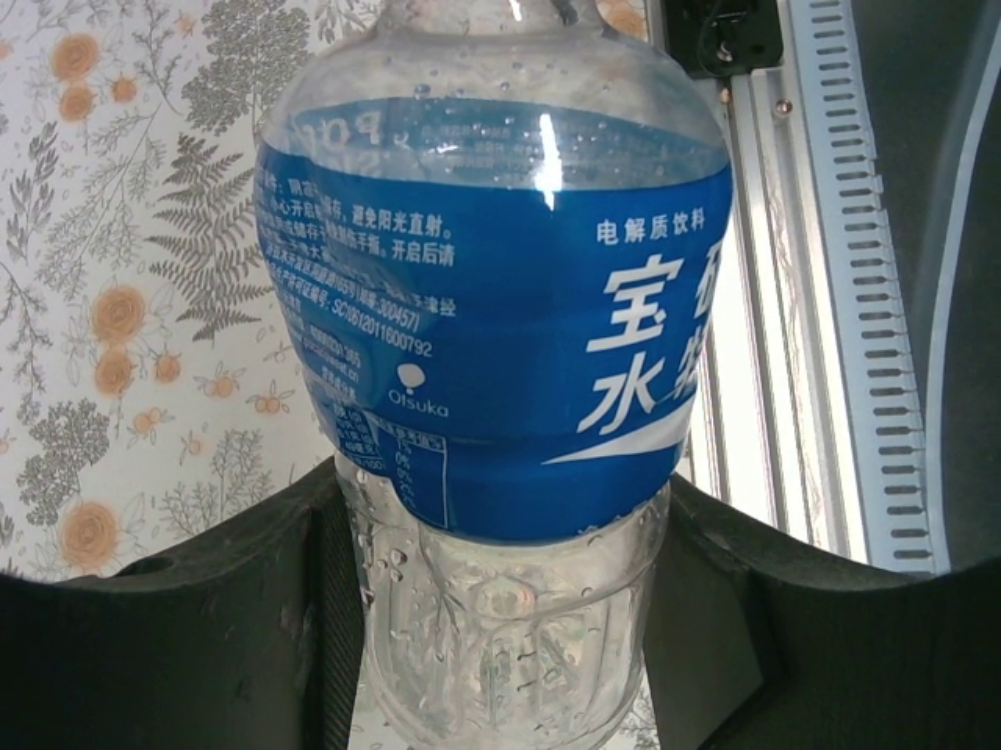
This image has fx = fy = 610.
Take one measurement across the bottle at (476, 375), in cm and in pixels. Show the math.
Physical size ≈ 5.1 cm
Endpoints: (304, 375), (695, 375)
Size in the image = 695 - 304 = 391 px
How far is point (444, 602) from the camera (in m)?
0.094
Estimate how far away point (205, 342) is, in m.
0.405
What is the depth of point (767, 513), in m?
0.342
